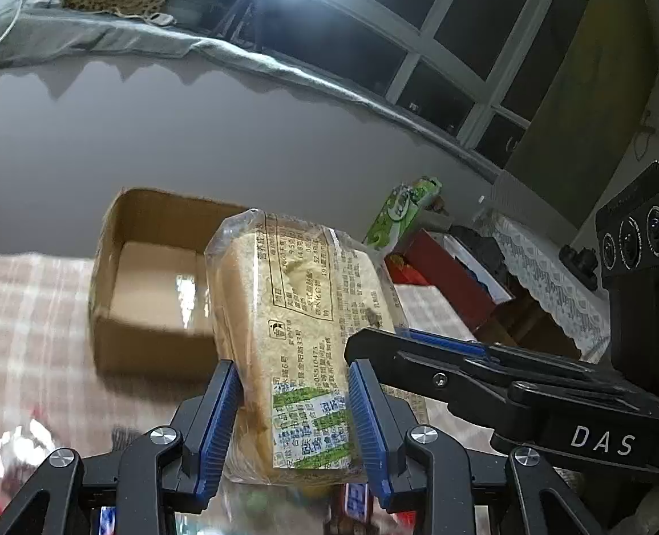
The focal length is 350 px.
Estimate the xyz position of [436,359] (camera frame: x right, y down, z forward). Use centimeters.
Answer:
(3.7, 3.1, 11.5)

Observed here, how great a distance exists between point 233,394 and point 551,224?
1994mm

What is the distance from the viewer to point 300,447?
100 millimetres

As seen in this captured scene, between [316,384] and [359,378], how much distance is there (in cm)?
1.7

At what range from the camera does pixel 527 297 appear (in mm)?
1410

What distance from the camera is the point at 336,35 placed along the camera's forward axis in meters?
1.33

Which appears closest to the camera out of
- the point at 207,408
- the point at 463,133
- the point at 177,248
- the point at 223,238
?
the point at 207,408

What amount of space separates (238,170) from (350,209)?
356mm

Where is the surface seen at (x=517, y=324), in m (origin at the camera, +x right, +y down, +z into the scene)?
(0.872, 0.254, 1.444)

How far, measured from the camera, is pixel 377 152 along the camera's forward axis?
88.8 centimetres

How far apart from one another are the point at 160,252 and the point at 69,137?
0.43 meters

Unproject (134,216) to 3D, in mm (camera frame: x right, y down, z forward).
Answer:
(-189, -51, 302)

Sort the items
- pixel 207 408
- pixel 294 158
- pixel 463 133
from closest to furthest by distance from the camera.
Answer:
pixel 207 408 < pixel 294 158 < pixel 463 133

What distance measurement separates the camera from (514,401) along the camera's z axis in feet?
0.25

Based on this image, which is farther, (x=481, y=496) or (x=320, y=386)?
(x=320, y=386)

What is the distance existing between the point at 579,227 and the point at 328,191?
201.9 cm

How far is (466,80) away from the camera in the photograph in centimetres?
178.2

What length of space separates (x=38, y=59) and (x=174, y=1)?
72.3 centimetres

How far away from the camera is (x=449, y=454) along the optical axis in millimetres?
70

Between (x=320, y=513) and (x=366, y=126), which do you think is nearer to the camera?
(x=320, y=513)

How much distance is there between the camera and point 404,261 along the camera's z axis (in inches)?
40.19

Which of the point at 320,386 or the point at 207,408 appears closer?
the point at 207,408

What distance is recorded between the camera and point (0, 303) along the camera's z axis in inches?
7.36
